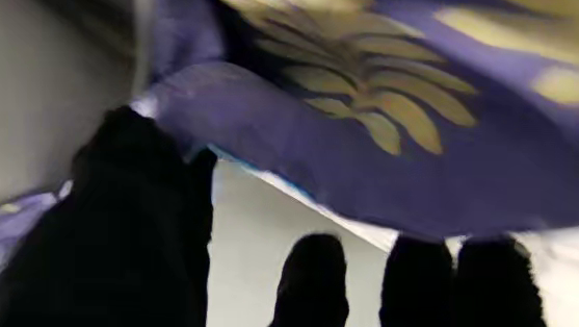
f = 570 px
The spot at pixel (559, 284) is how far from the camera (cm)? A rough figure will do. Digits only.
22
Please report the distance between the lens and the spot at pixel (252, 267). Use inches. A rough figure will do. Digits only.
23
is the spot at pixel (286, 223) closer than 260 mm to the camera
No.
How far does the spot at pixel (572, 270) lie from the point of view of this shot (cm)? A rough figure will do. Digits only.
20
